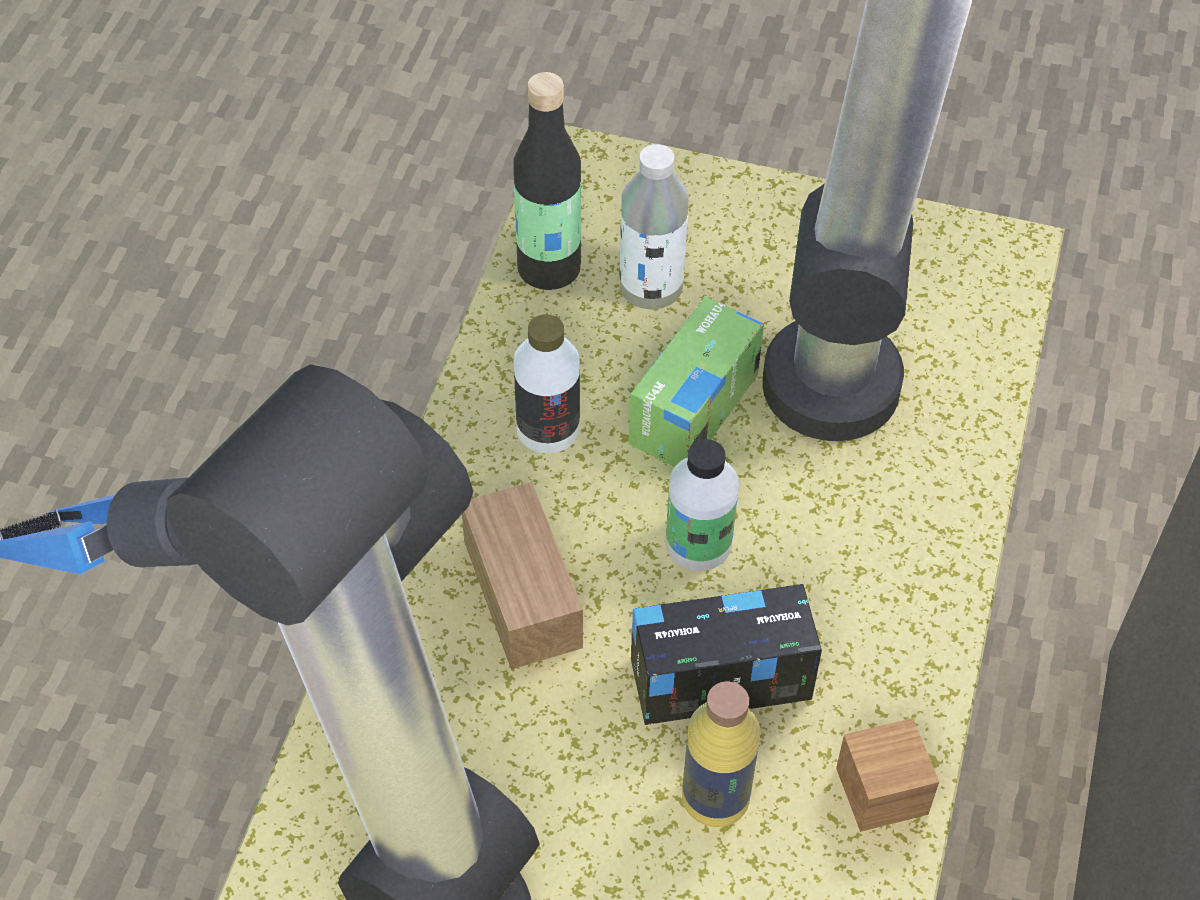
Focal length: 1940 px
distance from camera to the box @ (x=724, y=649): 1.49 m
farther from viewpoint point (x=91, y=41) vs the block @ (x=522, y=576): Point (x=91, y=41)
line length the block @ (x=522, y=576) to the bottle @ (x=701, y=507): 0.15 m
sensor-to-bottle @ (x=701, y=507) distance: 1.56 m
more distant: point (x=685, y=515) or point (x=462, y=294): Point (x=462, y=294)
